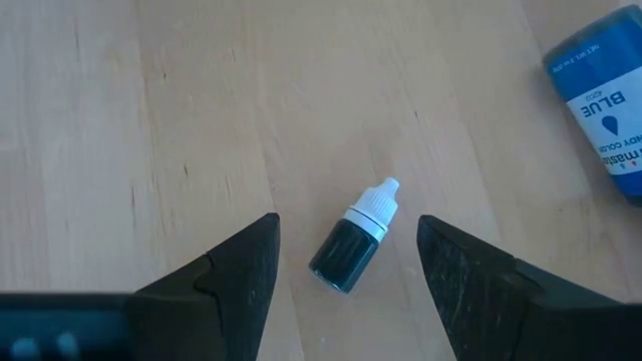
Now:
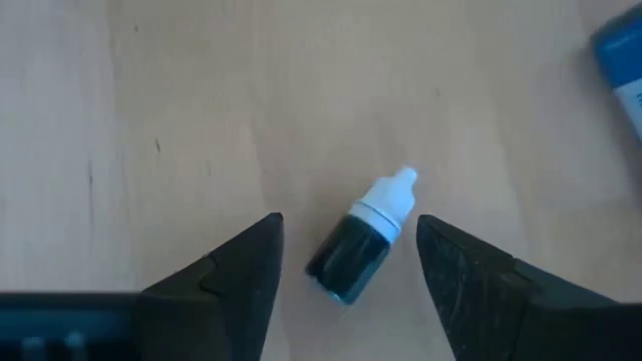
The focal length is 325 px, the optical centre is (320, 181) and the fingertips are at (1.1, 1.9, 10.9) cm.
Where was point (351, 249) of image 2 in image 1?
[346, 248]
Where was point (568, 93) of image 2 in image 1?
[527, 107]
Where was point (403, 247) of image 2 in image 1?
[392, 245]
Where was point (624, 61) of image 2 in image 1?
[571, 80]
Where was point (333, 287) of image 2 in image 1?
[333, 279]
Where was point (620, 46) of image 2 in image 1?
[564, 68]
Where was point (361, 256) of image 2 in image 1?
[354, 253]
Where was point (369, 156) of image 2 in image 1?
[359, 169]
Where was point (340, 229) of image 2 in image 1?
[337, 230]
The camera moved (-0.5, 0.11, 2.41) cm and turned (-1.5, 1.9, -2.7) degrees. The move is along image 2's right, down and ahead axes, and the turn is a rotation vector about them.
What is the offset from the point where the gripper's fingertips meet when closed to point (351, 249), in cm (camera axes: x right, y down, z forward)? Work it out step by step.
Same point in image 1: (346, 248)
Lens distortion: small
Without the rotation = (346, 248) rotated by (1.5, -1.9, 2.7) degrees = (332, 240)
Disparity in x = 332 - 351 = -19 px
Pixels from centre = 332 - 320 = 12 px
Depth = (focal length · move right - pixels from centre · move ahead) / disparity = (325 · (-0.5) - 12 · 2.41) / (-19) = (-162.5 - 28.92) / (-19) = -191.42 / (-19) = 10.1 cm
Right of the camera = (x - centre x) · depth / focal length = (351 - 320) · 10.1 / 325 = 1.0 cm
Down from the camera = (y - centre y) · depth / focal length = (249 - 181) · 10.1 / 325 = 2.1 cm
From the fingertips = (right, down, depth) - fingertips = (1.0, 2.1, 10.1) - (1.1, 1.9, 10.9) = (-0.1, 0.2, -0.8) cm
Between the fingers? yes
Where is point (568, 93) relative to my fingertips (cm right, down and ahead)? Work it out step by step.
Same point in image 1: (527, 107)
Lens distortion: small
Without the rotation = (527, 107) rotated by (1.5, -1.9, 2.7) degrees = (517, 109)
Disparity in x = 517 - 568 = -51 px
Pixels from centre = 517 - 320 = 197 px
Depth = (focal length · move right - pixels from centre · move ahead) / disparity = (325 · (-0.5) - 197 · 2.41) / (-51) = (-162.5 - 474.77) / (-51) = -637.27 / (-51) = 12.5 cm
Right of the camera ≈ 9.7 cm
Down from the camera ≈ -3.4 cm
From the fingertips = (right, down, depth) - fingertips = (9.7, -3.4, 12.5) - (1.1, 1.9, 10.9) = (8.6, -5.3, 1.6) cm
Between the fingers? no
